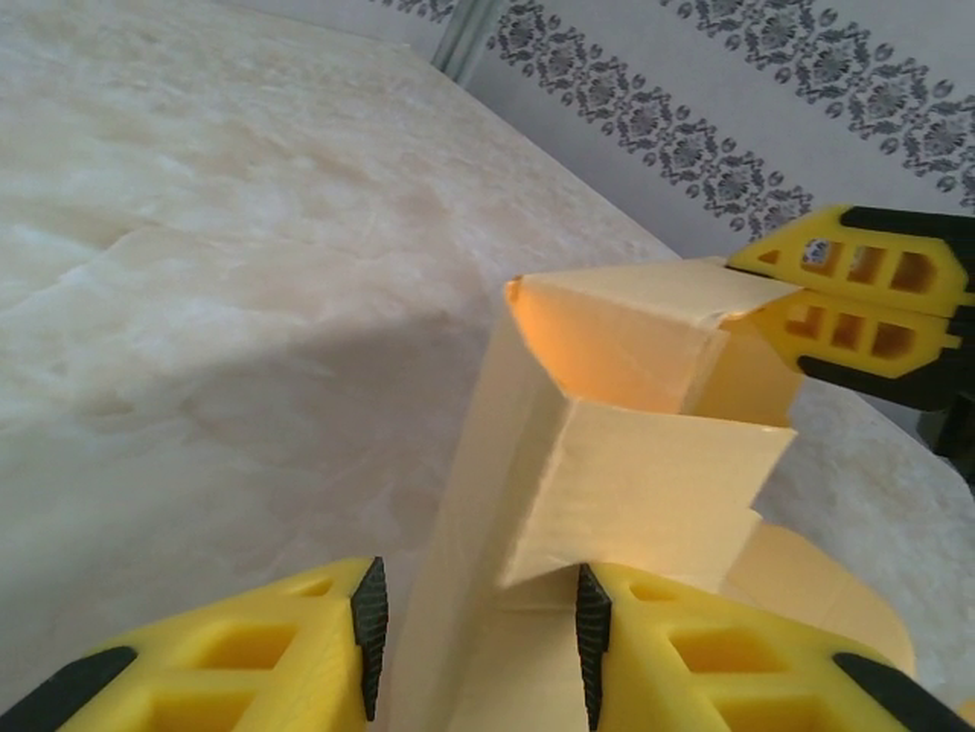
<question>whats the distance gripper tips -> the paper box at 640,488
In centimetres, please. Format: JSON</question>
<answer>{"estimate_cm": 2.9}</answer>
